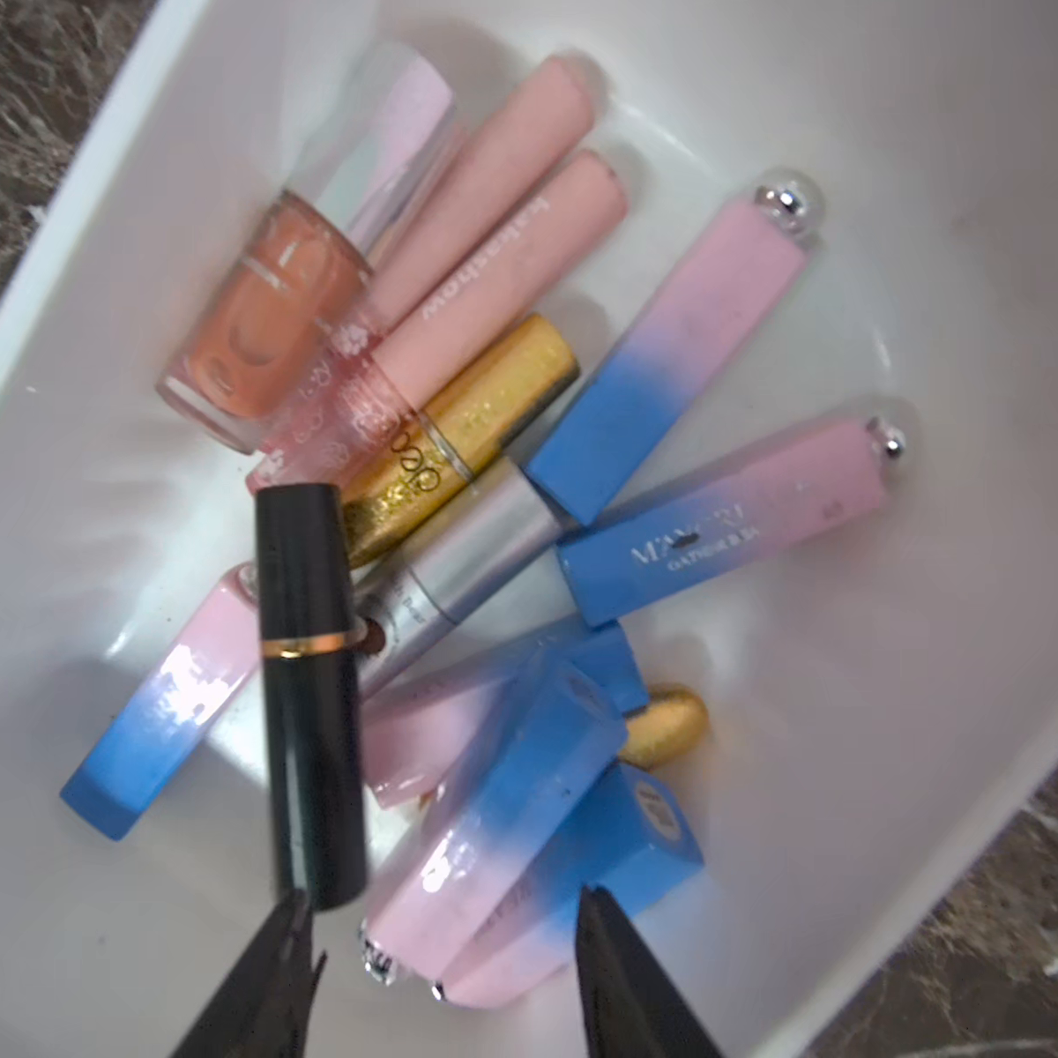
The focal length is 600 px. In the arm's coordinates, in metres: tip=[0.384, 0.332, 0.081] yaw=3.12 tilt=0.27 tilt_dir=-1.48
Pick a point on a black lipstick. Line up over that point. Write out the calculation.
Black lipstick: at (314, 716)
Going straight down, the gripper lands at: (451, 721)
Gap right in the picture ≈ -0.026 m
Gap up in the picture ≈ 0.011 m
Picture right, in the arm's axes = (cos(yaw), sin(yaw)) = (cos(3.12), sin(3.12)) = (-1.000, 0.022)
Picture up, in the arm's axes = (-sin(yaw), cos(yaw)) = (-0.022, -1.000)
Move = gap right × picture right + gap up × picture up = -0.026 × (-1.000, 0.022) + 0.011 × (-0.022, -1.000) = (0.026, -0.012) m
Target = tip + move = (0.384, 0.332) + (0.026, -0.012) = (0.410, 0.320) m
Length of the move = √(0.026² + (-0.012)²) = 0.029 m
Lined up before moving (within 0.02 m)? 0.029 ≥ 0.02, so no
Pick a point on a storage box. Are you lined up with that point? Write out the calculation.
Storage box: at (975, 275)
Going straight down, the gripper lands at: (451, 721)
Gap right in the picture ≈ 0.102 m
Gap up in the picture ≈ 0.092 m
Picture right, in the arm's axes = (cos(yaw), sin(yaw)) = (cos(3.12), sin(3.12)) = (-1.000, 0.022)
Picture up, in the arm's axes = (-sin(yaw), cos(yaw)) = (-0.022, -1.000)
Move = gap right × picture right + gap up × picture up = 0.102 × (-1.000, 0.022) + 0.092 × (-0.022, -1.000) = (-0.104, -0.090) m
Target = tip + move = (0.384, 0.332) + (-0.104, -0.090) = (0.280, 0.242) m
Length of the move = √((-0.104)² + (-0.090)²) = 0.138 m
Lined up (within 0.02 m)? 0.138 ≥ 0.02, so no
